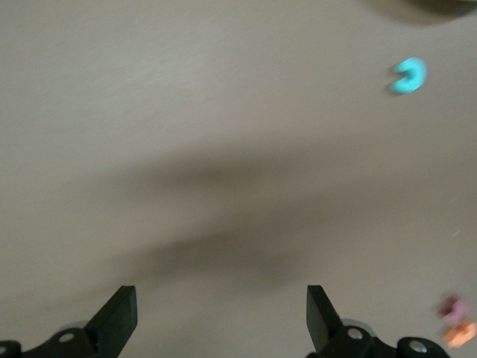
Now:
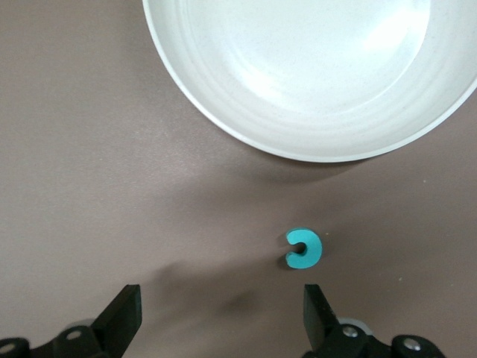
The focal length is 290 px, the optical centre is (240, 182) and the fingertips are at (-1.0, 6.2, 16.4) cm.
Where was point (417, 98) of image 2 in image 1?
out of view
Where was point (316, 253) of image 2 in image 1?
[422, 77]
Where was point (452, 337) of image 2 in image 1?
out of view
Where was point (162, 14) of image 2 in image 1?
out of view
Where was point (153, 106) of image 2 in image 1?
out of view
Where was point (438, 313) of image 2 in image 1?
out of view
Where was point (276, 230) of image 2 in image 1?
[388, 61]
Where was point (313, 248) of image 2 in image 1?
[420, 73]
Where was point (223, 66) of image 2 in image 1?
out of view
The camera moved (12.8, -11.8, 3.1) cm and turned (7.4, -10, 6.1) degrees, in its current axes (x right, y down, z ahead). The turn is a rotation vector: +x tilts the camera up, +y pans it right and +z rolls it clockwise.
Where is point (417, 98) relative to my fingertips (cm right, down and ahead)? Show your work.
Same point in image 1: out of view, so can't triangulate
Depth: about 17.0 cm
Right of the camera = (x - centre x) * depth / focal length = (417 - 240) * 17.0 / 290 = 10.4 cm
Down from the camera = (y - centre y) * depth / focal length = (98 - 182) * 17.0 / 290 = -4.9 cm
From the fingertips = (right, down, depth) - fingertips = (10.4, -4.9, 17.0) - (-1.0, 6.2, 16.4) = (11.4, -11.1, 0.6) cm
If I closed now, would that point be between the fingertips? no
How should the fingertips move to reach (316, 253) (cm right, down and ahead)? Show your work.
Same point in image 1: (422, 77)
Lens distortion: small
Without the rotation = (422, 77) rotated by (-7.4, 10, -6.1) degrees = (479, 84)
Shift in y = 84 - 253 = -169 px
Pixels from centre = 84 - 182 = -98 px
Depth = (focal length * move down - pixels from centre * move ahead) / shift = (290 * (-11.8) - (-98) * 3.1) / (-169) = (-3422 - (-303.8)) / (-169) = -3118.2 / (-169) = 18.5 cm
Right of the camera = (x - centre x) * depth / focal length = (316 - 240) * 18.5 / 290 = 4.8 cm
Down from the camera = (y - centre y) * depth / focal length = (253 - 182) * 18.5 / 290 = 4.5 cm
From the fingertips = (right, down, depth) - fingertips = (4.8, 4.5, 18.5) - (-1.0, 6.2, 16.4) = (5.8, -1.7, 2.1) cm
If I closed now, would that point be between the fingertips? no
